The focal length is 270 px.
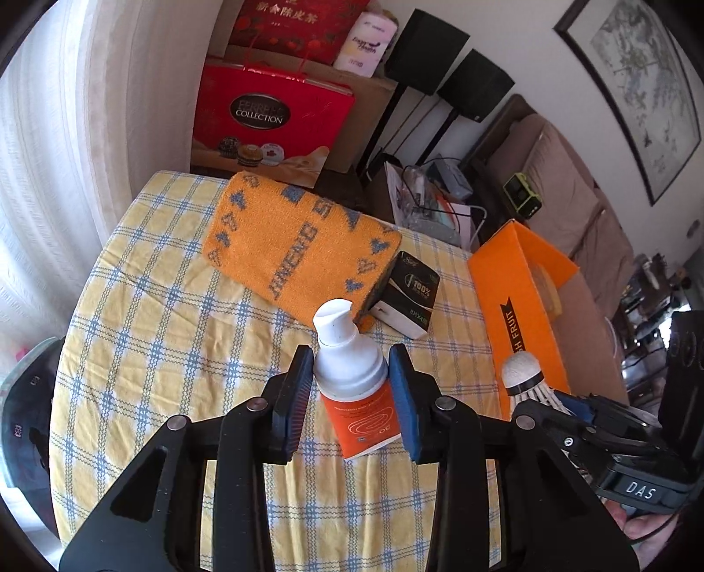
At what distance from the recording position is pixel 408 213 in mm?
623

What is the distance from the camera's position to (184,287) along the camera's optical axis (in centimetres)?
18.2

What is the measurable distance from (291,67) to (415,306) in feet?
1.654

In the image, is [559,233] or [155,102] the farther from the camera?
[559,233]

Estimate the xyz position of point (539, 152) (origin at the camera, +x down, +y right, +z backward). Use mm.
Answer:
(-470, 681, -716)

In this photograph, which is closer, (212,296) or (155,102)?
(212,296)

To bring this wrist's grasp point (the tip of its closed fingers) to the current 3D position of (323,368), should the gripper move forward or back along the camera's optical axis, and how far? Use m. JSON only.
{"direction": "back", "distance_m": 0.024}

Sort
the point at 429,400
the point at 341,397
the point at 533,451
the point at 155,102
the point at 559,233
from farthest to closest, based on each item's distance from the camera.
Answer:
the point at 559,233, the point at 155,102, the point at 341,397, the point at 429,400, the point at 533,451

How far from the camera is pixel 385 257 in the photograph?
18.5 cm

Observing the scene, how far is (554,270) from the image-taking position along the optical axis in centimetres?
36.3

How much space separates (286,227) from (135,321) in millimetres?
132

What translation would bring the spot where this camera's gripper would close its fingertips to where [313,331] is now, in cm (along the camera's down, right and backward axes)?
(0.3, -2.9, -7.8)

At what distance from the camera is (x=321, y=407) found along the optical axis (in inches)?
6.98

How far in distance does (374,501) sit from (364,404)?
11.4 centimetres

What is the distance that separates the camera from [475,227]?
0.791 metres

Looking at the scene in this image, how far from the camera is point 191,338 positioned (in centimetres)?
16.4

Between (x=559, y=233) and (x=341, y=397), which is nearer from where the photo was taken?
(x=341, y=397)

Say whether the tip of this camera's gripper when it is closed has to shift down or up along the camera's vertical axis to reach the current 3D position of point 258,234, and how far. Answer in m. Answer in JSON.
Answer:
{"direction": "up", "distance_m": 0.068}

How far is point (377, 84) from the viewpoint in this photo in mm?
476

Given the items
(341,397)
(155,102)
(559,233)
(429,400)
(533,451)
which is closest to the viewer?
(533,451)

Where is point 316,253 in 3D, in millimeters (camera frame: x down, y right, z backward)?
(-21, -23, -184)

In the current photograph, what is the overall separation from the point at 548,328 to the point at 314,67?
58.0 cm

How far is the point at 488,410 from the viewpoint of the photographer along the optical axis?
0.234 meters

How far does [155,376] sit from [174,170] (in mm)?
361

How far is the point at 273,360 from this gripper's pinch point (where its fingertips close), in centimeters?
7.7

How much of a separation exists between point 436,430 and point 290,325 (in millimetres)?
153

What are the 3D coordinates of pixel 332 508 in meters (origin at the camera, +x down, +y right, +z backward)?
(0.151, -0.012, -0.135)
